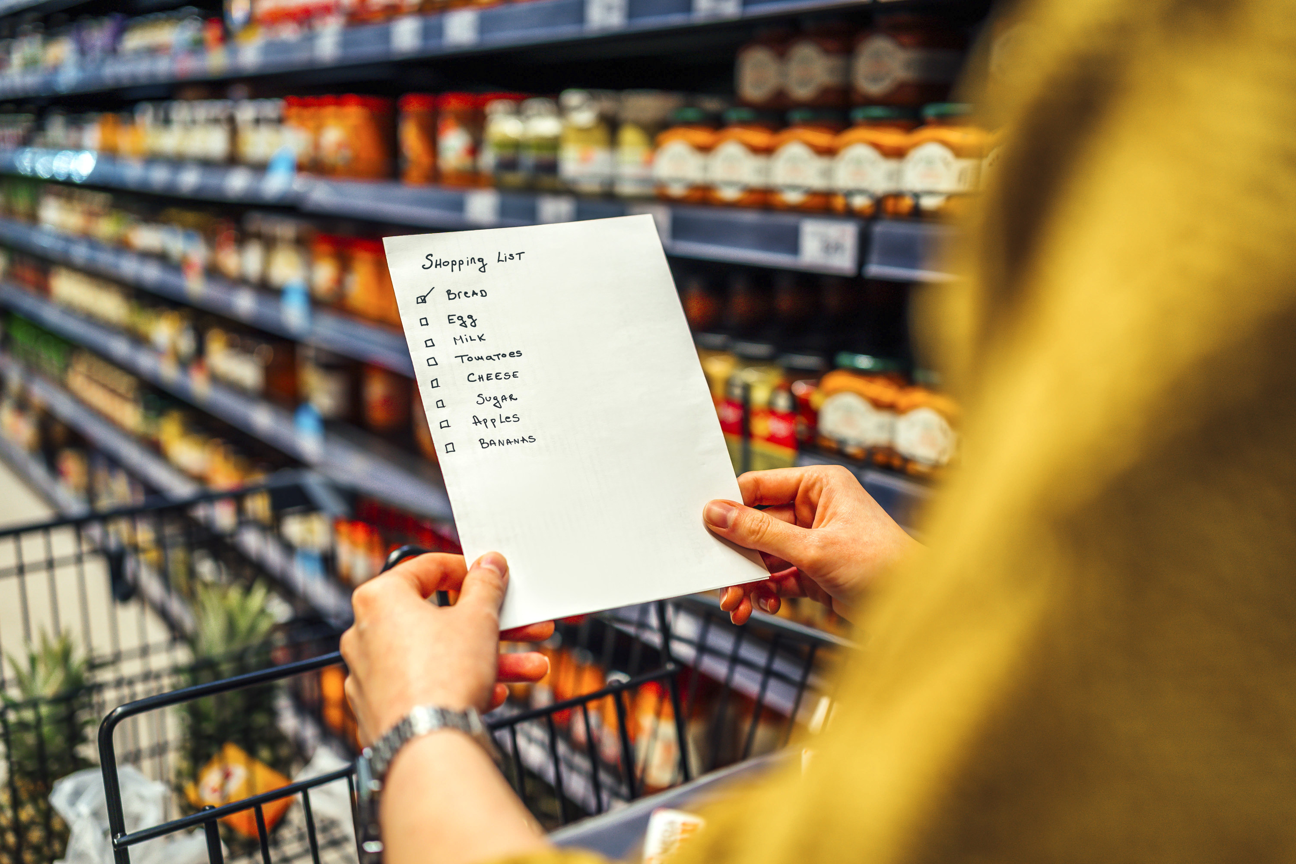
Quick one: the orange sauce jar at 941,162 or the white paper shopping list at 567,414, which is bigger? The white paper shopping list.
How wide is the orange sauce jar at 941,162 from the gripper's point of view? Around 0.07 m.
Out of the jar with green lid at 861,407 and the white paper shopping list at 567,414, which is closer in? The white paper shopping list.
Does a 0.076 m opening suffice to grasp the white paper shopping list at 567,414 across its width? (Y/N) N.
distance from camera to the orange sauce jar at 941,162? Around 1.23 m.
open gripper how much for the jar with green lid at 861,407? Around 0.08 m.
